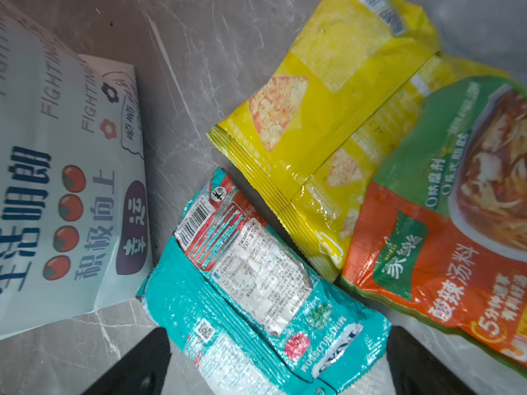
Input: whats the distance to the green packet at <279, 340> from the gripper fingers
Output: around 61mm
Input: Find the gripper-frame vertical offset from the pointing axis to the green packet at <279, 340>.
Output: 50mm down
